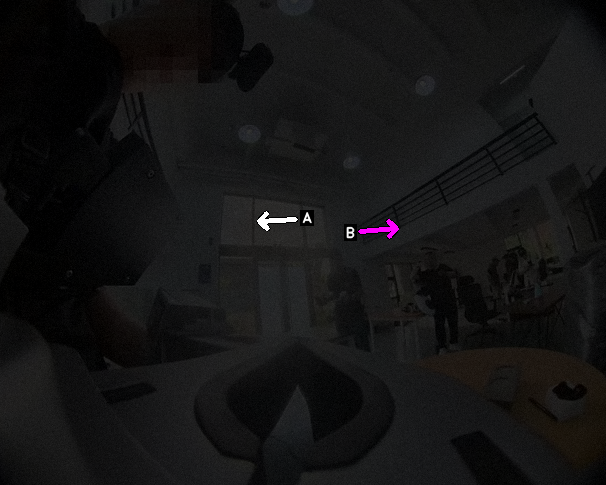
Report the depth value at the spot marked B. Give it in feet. 19.5 ft
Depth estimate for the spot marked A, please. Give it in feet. 20.0 ft
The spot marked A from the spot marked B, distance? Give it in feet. 17.2 ft
